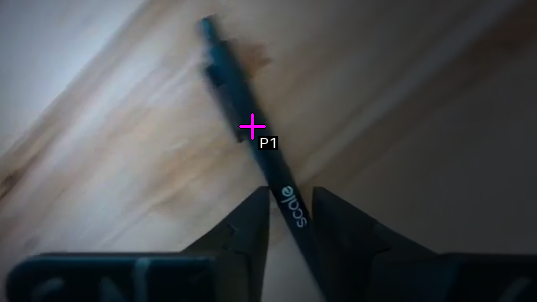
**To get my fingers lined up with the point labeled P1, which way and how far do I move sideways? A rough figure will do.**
left by 16 mm

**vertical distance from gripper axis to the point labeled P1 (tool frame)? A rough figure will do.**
up by 32 mm

